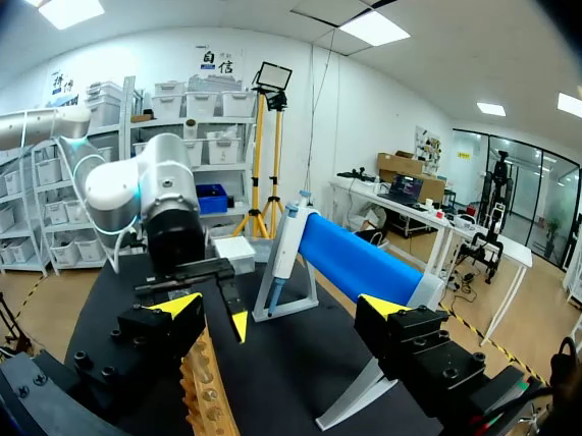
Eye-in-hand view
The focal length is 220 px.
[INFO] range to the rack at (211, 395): 0.19 metres
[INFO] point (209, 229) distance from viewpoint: 2.03 metres
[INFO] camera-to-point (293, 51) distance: 2.10 metres
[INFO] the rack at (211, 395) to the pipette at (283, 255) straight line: 0.24 metres
